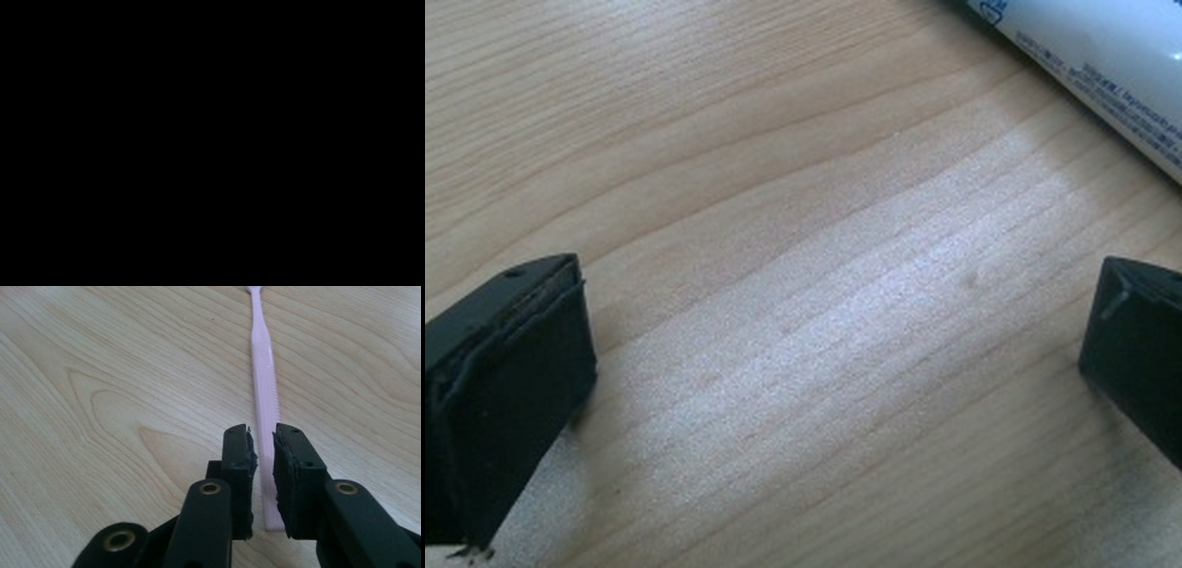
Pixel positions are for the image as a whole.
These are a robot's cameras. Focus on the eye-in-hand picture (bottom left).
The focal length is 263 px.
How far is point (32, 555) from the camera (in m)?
0.123
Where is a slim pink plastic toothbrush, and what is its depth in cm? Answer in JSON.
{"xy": [263, 377], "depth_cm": 15.2}
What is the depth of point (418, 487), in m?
0.120
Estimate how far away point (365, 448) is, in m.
0.131
